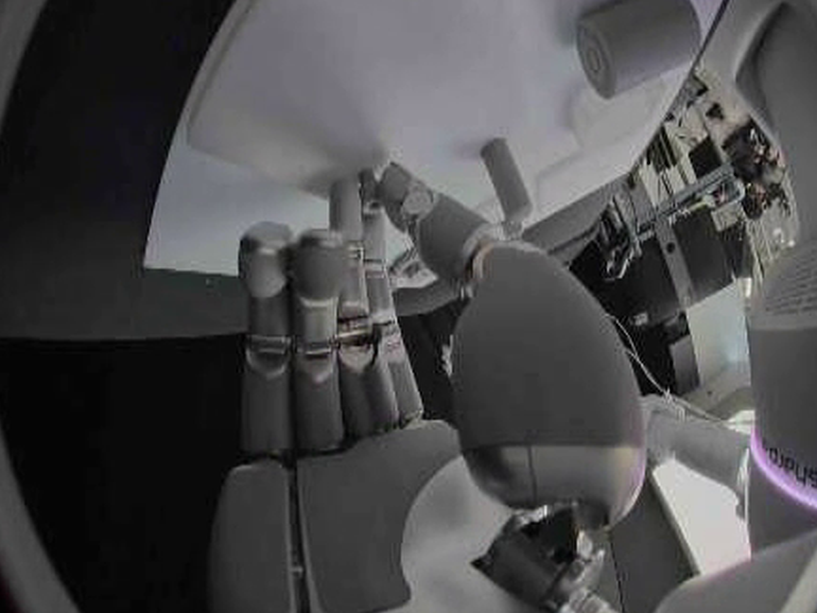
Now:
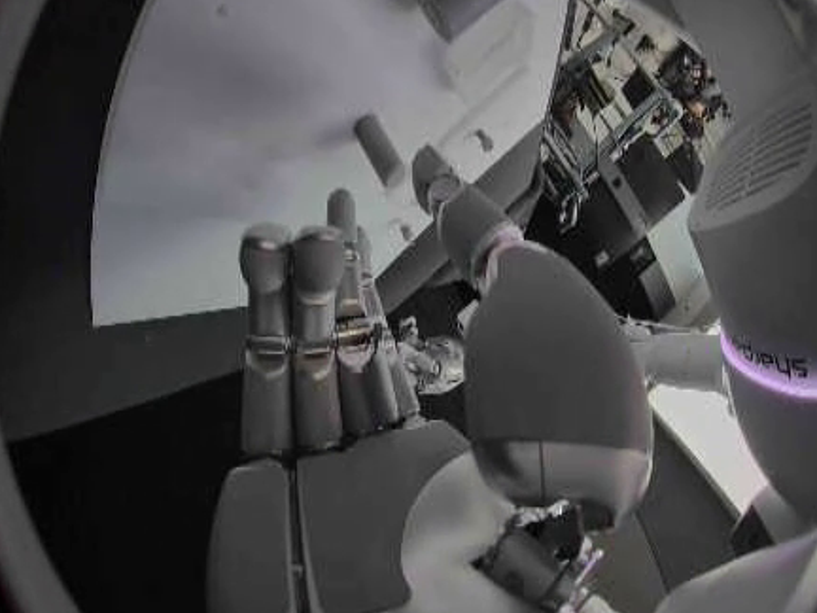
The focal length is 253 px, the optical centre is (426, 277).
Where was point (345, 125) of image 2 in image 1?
[479, 142]
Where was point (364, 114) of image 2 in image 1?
[498, 136]
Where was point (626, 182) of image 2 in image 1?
[679, 250]
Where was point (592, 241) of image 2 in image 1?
[636, 299]
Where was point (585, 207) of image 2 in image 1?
[635, 263]
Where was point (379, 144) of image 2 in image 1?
[507, 171]
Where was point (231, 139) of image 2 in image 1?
[365, 115]
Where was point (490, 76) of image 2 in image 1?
[603, 128]
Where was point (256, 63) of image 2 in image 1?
[422, 42]
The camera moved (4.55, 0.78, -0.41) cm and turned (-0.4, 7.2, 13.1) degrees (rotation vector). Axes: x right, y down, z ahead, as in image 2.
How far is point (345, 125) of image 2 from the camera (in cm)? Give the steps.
Same point in image 1: (479, 142)
Lens distortion: too large to triangulate
Depth ≈ 14.1 cm
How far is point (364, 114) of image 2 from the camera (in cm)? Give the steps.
Same point in image 1: (498, 136)
Lens distortion: too large to triangulate
Depth ≈ 14.5 cm
